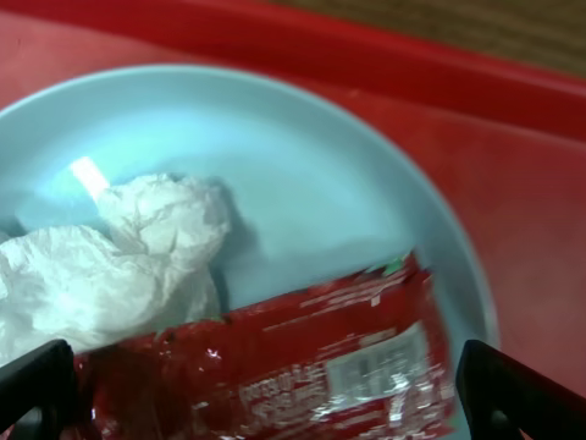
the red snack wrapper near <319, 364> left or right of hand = Right
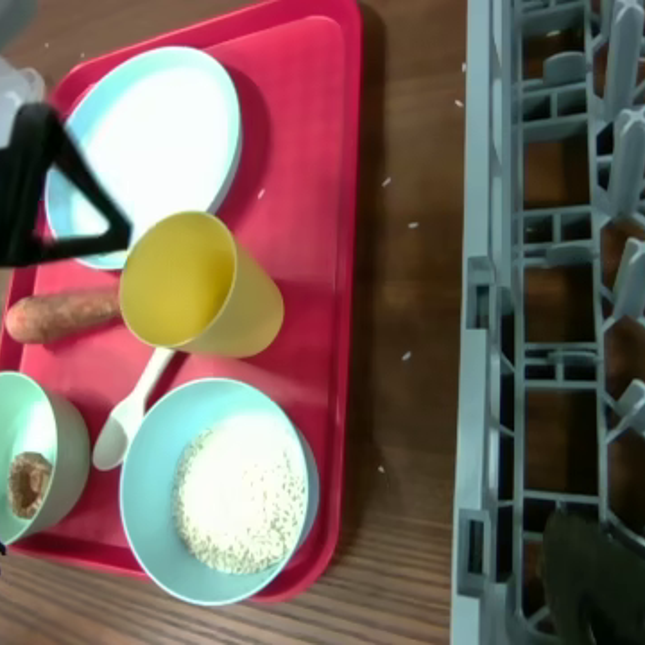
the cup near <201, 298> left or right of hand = Left
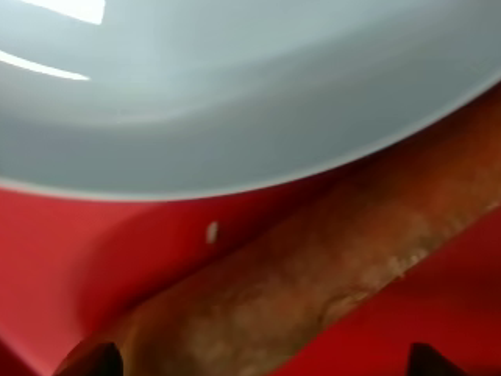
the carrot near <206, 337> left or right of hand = Left
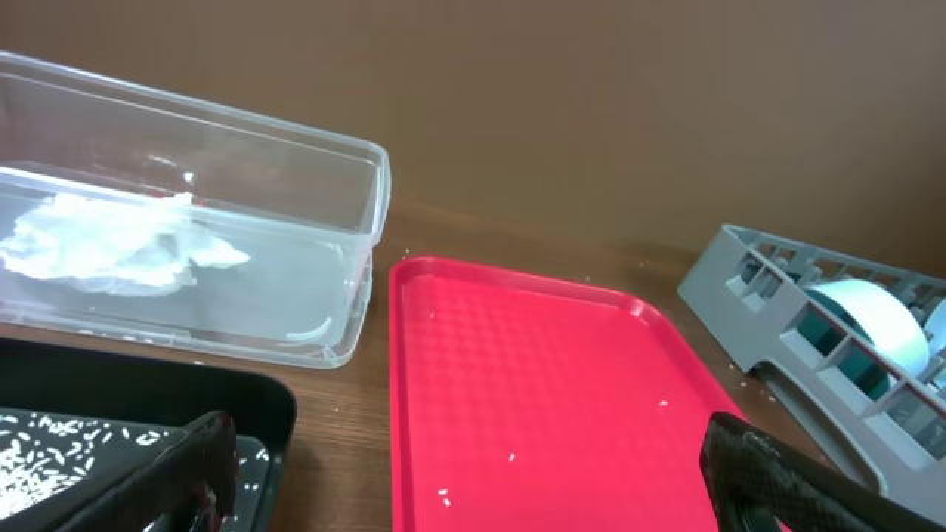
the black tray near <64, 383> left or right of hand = Left
